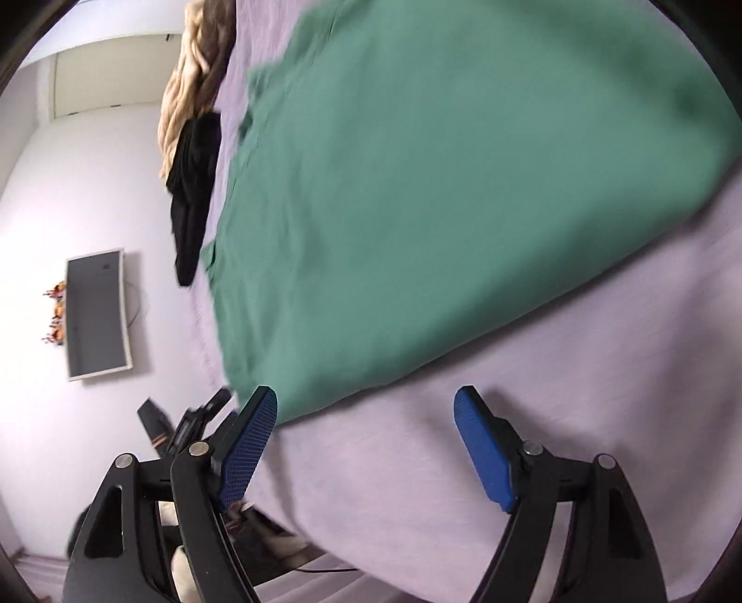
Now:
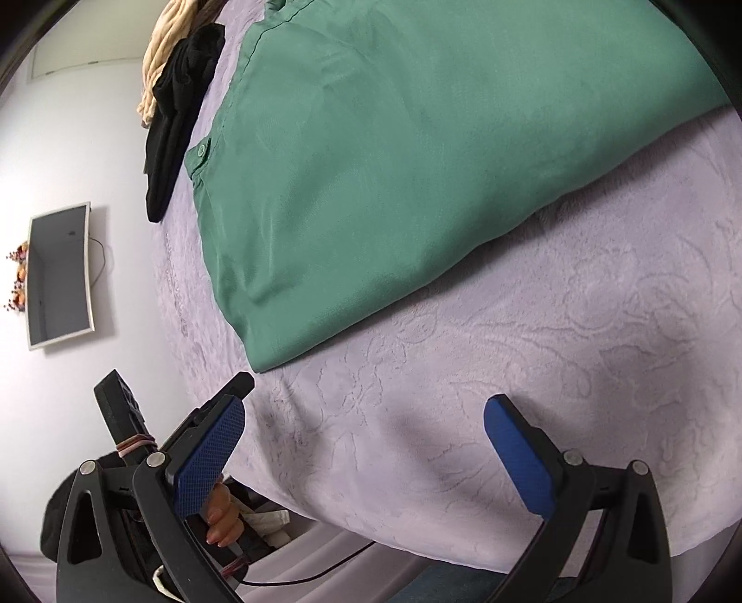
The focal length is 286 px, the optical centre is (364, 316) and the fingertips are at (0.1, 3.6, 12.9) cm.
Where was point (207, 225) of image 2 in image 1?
[220, 317]
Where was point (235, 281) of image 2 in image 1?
[241, 365]
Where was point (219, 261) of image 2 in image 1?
[229, 349]
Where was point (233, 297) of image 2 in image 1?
[240, 375]
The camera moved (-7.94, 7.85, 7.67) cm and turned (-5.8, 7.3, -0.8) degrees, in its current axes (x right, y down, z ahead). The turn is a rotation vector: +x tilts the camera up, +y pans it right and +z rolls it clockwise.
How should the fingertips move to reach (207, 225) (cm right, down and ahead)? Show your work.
In image 1: (220, 317)
Lens distortion: too large to triangulate
Depth ≈ 25.6 cm
Right of the camera ≈ -16.3 cm
Down from the camera ≈ -9.5 cm
Offset = (right, down, depth) - fingertips = (-16.3, -9.5, 25.6) - (0.1, 3.6, 12.9) = (-16.4, -13.1, 12.7) cm
Would closing now pinch that exact spot? no
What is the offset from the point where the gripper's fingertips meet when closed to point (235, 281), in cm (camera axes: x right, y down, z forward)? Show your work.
In image 1: (241, 365)
Lens distortion: too large to triangulate
Depth ≈ 24.3 cm
Right of the camera ≈ -11.8 cm
Down from the camera ≈ -3.2 cm
Offset = (right, down, depth) - fingertips = (-11.8, -3.2, 24.3) - (0.1, 3.6, 12.9) = (-11.9, -6.8, 11.4) cm
Would closing now pinch that exact spot? no
